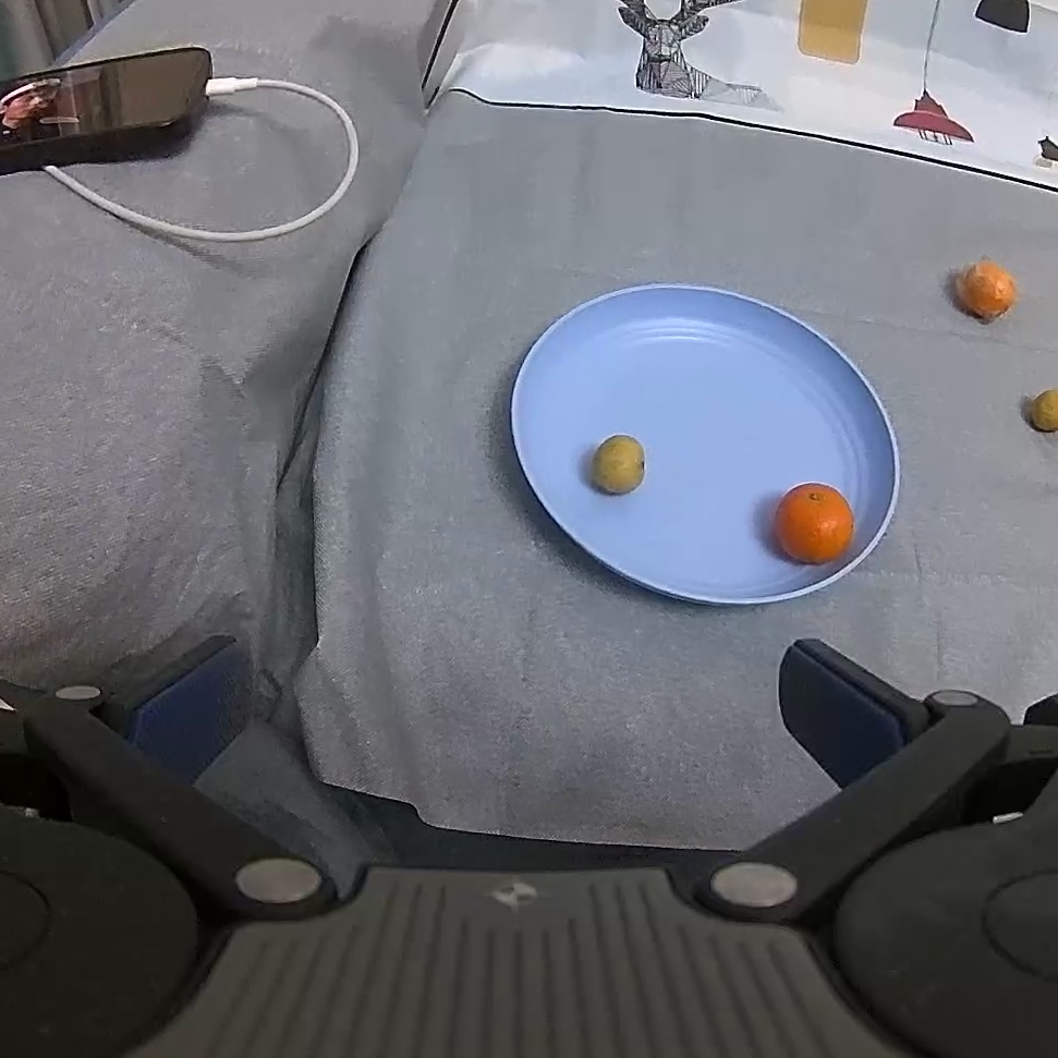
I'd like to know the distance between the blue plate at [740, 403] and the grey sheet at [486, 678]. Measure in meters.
0.200 m.
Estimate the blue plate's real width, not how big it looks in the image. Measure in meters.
0.198 m.
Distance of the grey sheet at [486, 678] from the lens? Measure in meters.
0.336 m.
